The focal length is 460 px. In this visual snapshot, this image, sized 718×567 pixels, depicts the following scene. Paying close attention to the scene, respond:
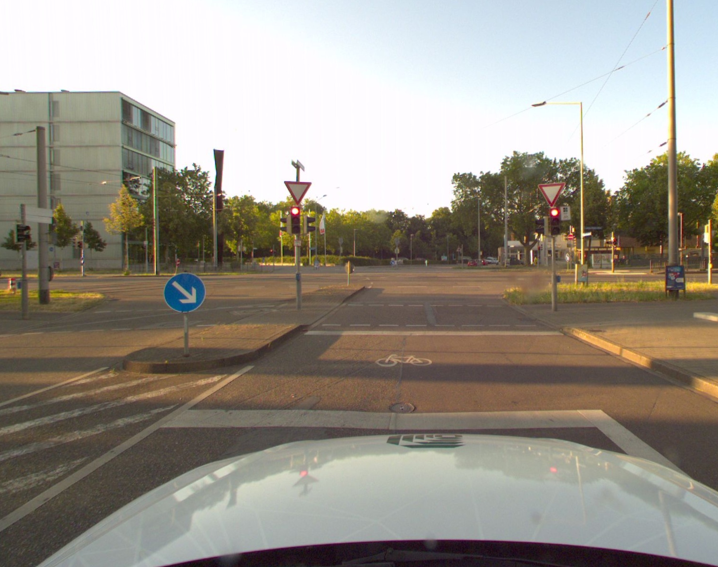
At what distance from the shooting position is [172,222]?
209 feet

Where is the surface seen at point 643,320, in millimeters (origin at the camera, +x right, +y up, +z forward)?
(6720, -872, 10102)

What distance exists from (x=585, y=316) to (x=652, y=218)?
2093 inches

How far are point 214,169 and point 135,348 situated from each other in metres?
69.1

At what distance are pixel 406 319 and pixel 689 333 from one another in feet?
21.6

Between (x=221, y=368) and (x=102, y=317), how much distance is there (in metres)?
10.2

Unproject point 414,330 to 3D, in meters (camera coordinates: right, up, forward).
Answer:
(1.33, -1.04, 10.54)

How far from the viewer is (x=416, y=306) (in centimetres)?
1536

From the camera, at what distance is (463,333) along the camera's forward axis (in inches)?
393

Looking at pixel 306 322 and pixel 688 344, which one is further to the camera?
pixel 306 322

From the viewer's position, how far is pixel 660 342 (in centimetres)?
741

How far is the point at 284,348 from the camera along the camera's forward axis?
861 cm

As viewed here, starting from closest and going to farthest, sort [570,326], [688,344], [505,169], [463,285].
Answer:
[688,344], [570,326], [463,285], [505,169]

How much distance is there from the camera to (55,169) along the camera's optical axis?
245 ft

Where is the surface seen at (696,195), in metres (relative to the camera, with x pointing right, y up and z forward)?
(45.20, 11.50, 55.81)

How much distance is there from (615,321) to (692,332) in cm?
203

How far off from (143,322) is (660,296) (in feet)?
55.8

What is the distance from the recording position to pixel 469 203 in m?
63.9

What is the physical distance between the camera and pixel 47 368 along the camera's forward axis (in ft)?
25.9

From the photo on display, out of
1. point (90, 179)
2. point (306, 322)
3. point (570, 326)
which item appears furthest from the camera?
point (90, 179)

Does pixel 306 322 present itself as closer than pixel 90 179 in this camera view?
Yes

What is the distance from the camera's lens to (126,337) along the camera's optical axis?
36.2ft

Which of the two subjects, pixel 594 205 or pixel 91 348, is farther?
pixel 594 205
